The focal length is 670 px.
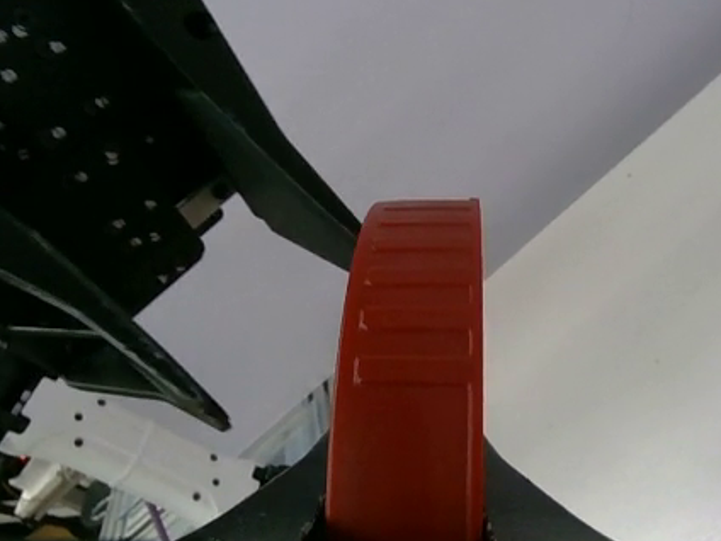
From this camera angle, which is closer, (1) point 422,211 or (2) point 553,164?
(1) point 422,211

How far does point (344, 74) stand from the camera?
0.727 meters

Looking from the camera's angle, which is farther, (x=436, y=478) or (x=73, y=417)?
(x=73, y=417)

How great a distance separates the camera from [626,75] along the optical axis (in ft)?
2.493

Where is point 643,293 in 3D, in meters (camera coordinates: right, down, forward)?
(0.258, 0.020, 0.586)

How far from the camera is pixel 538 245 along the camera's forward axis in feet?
2.471

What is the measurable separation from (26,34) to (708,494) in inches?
17.98

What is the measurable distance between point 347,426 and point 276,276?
0.755 m

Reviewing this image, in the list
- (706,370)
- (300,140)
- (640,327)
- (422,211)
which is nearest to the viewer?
(422,211)

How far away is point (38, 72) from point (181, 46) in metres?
0.039

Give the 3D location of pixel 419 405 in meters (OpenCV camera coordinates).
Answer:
(0.008, 0.018, 0.086)

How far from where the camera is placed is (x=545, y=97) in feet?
2.498

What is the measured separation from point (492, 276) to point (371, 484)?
0.726m

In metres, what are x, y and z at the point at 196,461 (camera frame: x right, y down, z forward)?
(-0.137, 0.160, 0.560)

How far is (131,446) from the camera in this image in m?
0.535

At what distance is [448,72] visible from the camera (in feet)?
2.419

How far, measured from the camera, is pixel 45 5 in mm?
184

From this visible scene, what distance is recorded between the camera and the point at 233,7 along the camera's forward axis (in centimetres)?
68.7

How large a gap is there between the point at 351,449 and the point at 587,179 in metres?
0.794

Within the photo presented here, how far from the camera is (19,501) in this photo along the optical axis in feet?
4.883

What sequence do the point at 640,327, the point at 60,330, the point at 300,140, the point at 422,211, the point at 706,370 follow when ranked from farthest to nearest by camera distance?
the point at 300,140
the point at 640,327
the point at 706,370
the point at 60,330
the point at 422,211

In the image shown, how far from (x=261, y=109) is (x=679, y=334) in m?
0.463

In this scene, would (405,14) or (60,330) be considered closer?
(60,330)
